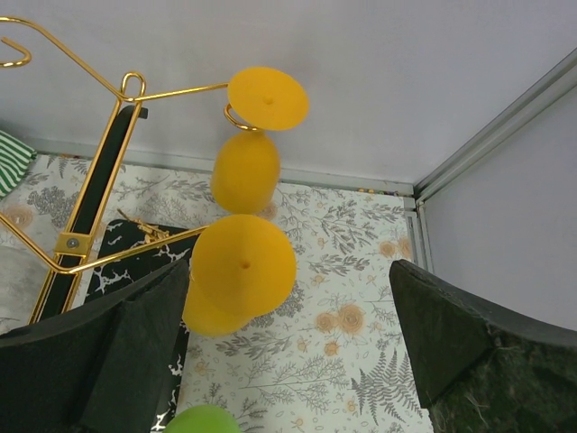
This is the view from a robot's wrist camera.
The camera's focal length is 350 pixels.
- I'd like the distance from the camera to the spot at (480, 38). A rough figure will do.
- 39 cm
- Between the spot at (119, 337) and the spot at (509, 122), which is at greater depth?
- the spot at (509, 122)
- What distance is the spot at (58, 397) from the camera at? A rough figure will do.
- 7 cm
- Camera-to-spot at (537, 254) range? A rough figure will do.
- 46 cm
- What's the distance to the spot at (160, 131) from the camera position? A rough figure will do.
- 54 cm
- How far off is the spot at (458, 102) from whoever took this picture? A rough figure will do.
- 48 cm
